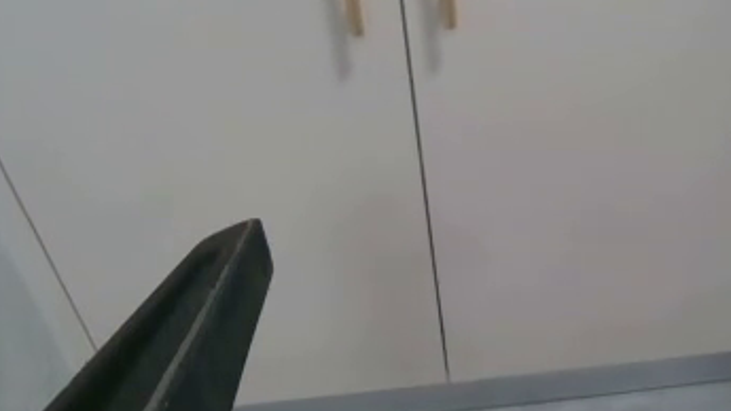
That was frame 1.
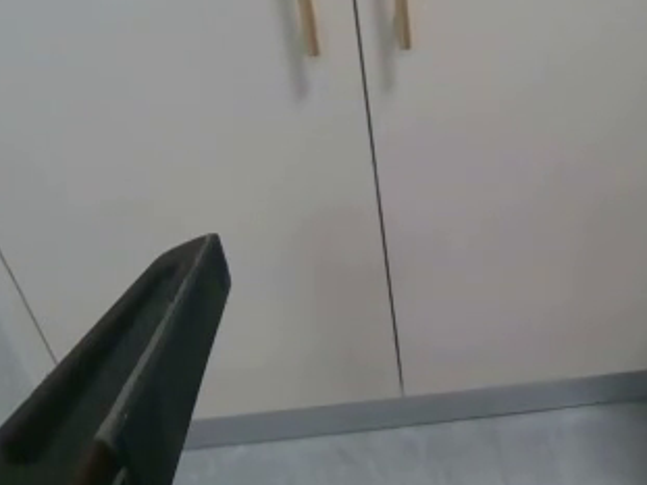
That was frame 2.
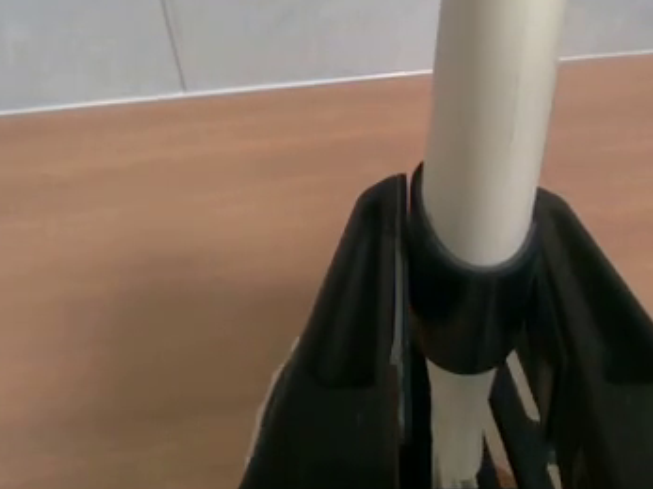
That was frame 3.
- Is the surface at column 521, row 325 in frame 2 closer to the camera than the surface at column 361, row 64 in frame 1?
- Nope
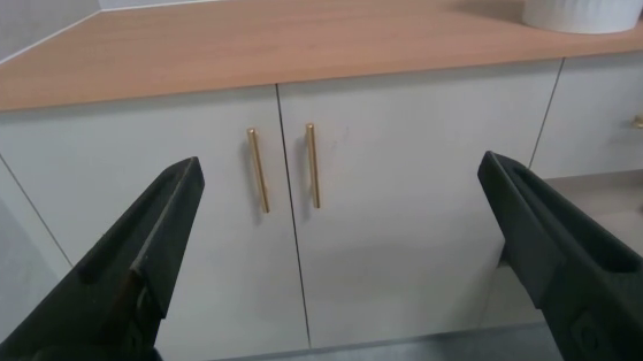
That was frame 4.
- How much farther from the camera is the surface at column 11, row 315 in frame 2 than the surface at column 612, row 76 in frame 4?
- 23.8 cm
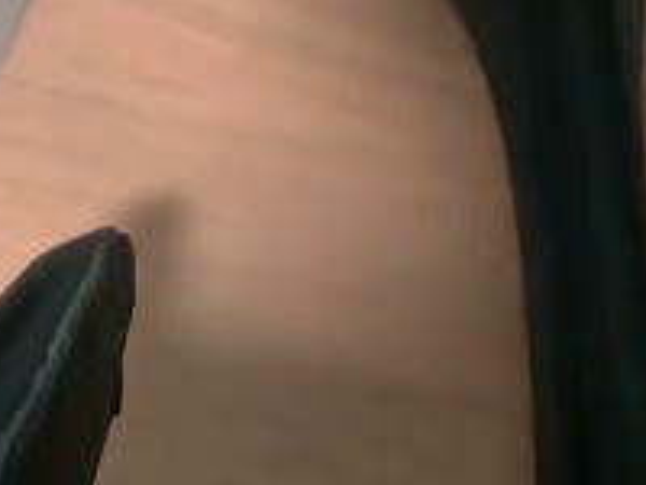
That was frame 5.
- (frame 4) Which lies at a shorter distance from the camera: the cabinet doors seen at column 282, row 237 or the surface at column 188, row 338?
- The cabinet doors seen at column 282, row 237
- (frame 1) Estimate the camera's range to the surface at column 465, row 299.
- Roughly 81.7 cm
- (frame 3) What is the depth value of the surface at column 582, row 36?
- Roughly 67.0 cm
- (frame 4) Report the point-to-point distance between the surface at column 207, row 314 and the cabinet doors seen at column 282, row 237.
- Roughly 26.1 cm
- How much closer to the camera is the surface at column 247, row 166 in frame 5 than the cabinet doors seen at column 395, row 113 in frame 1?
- 52.4 cm
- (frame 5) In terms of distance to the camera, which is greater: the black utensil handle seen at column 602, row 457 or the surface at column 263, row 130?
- The surface at column 263, row 130
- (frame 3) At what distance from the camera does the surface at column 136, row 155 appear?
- Roughly 55.5 cm
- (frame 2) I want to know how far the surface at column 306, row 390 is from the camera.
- Roughly 88.8 cm
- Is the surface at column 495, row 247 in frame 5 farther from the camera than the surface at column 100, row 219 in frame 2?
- Nope
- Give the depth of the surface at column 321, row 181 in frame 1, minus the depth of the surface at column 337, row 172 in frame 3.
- 19.6 cm
